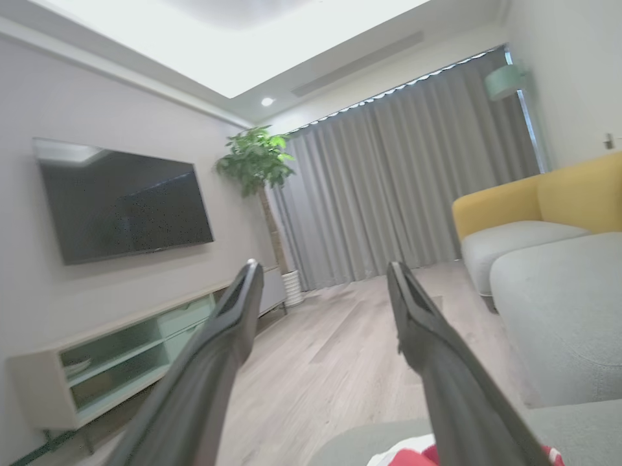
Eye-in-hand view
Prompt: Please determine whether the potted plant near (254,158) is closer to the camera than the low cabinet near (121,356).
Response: Nope.

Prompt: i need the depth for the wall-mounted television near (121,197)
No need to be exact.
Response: About 2.1 meters.

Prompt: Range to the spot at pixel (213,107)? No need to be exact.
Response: About 3.4 meters.

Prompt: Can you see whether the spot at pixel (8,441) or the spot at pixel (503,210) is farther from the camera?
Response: The spot at pixel (503,210).

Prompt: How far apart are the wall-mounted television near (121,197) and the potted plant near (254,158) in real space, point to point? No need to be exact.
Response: About 1.4 meters.

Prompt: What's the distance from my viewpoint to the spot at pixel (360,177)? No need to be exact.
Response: About 3.8 meters.

